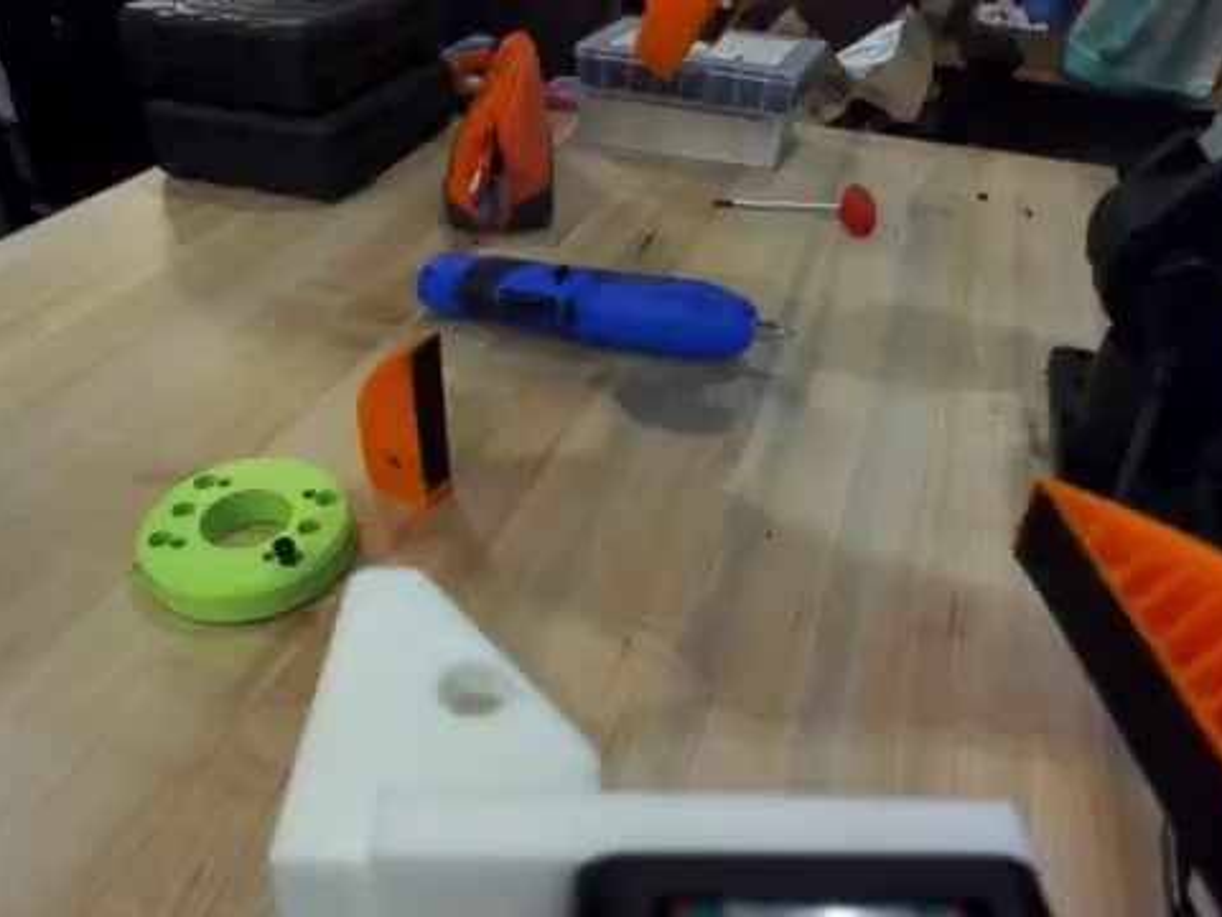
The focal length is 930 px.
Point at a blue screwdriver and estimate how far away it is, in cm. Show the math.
Location: (647, 314)
Opposite edges: (418, 280), (786, 333)
Size in the image = √((786 − 418)² + (333 − 280)²) = 372 px
True size ≈ 23.1 cm
Depth = focal length × true size / size in the image = 930 × 23.1 / 372 = 57.8 cm
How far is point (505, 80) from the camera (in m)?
0.684
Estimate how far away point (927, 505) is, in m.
0.454
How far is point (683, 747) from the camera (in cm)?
33.7
